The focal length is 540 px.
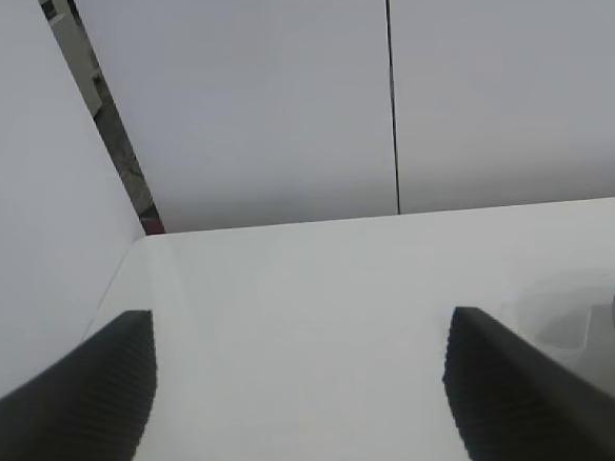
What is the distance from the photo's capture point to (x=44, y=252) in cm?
59.0

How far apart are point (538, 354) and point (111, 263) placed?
703mm

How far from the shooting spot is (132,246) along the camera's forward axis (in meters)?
0.780

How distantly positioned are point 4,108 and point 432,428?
1.696ft

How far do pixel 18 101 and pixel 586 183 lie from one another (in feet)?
2.464

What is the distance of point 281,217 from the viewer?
86.1 cm

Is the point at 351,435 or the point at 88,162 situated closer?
the point at 351,435

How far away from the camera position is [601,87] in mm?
706

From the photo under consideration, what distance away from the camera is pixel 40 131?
0.601 m

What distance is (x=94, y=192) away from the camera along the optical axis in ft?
2.306

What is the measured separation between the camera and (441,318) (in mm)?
606

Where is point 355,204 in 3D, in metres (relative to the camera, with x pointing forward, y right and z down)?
(0.842, 0.074, -0.040)

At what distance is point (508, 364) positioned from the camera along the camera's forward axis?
3.70 inches

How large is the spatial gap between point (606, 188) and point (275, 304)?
525 mm

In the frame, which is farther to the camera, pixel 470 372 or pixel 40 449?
pixel 470 372

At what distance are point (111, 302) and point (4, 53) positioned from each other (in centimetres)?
31.2

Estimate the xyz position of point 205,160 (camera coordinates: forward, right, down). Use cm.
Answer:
(79.4, -14.9, -10.3)

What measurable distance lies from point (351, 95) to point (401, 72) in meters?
0.071

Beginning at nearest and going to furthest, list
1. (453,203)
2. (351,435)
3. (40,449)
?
1. (40,449)
2. (351,435)
3. (453,203)

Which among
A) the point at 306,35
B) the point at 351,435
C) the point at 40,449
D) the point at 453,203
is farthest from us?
the point at 453,203

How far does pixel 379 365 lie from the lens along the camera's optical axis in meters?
0.566

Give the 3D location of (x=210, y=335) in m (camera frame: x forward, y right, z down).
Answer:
(0.629, -0.112, 0.120)

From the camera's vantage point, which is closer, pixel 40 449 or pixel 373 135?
pixel 40 449
